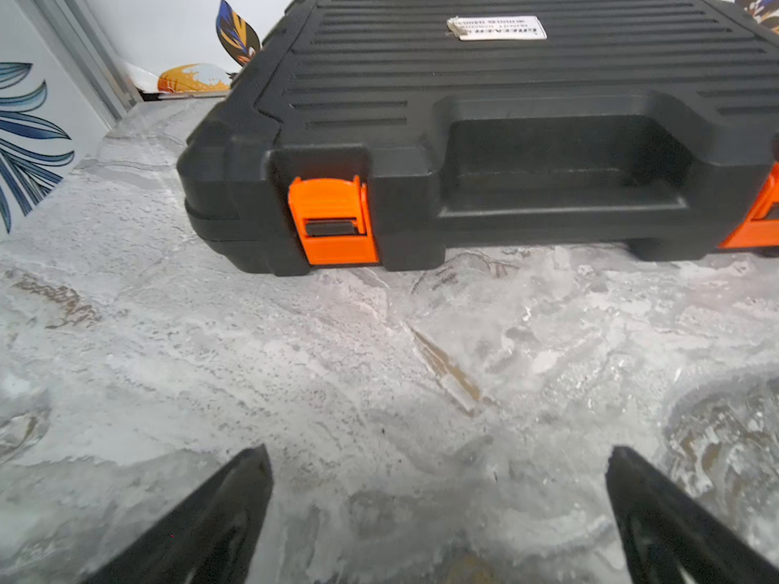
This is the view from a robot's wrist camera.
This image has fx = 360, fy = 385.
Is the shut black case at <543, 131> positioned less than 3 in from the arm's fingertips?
no

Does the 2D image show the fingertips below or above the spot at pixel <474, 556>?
above

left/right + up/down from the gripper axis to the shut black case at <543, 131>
right 2.2 in; up 2.5 in

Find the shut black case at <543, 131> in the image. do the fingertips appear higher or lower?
lower

